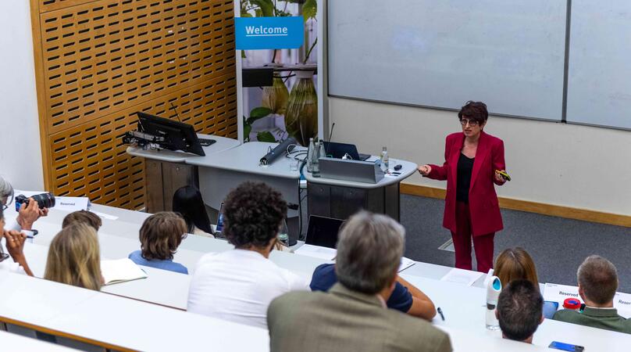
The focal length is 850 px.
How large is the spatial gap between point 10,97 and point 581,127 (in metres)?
4.54

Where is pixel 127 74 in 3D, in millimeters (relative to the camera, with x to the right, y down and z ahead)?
(-1605, -864, 7223)

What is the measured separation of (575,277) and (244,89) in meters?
3.83

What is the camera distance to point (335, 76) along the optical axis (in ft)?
27.2

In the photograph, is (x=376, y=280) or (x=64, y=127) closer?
(x=376, y=280)

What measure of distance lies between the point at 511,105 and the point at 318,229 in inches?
117

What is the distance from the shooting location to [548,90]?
7164mm

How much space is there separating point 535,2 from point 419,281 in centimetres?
387

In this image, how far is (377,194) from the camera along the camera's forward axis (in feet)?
20.1

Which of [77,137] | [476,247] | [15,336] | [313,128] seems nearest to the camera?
[15,336]

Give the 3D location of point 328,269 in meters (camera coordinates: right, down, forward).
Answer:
(0.04, 0.32, 2.87)

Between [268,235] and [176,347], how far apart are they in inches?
17.5

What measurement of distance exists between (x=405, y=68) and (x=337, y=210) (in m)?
2.19

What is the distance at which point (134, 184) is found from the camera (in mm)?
7371

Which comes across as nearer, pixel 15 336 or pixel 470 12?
pixel 15 336

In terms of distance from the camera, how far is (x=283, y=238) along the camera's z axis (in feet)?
16.8

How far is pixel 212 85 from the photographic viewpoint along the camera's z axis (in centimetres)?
834

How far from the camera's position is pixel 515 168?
24.6ft

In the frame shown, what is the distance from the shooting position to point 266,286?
8.59 feet

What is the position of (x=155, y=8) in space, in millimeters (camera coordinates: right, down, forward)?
(-1409, -1478, 7457)

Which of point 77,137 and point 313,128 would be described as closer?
point 77,137

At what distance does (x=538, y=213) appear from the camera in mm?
7441

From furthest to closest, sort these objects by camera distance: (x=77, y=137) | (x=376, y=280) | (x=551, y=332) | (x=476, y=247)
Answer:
1. (x=77, y=137)
2. (x=476, y=247)
3. (x=551, y=332)
4. (x=376, y=280)
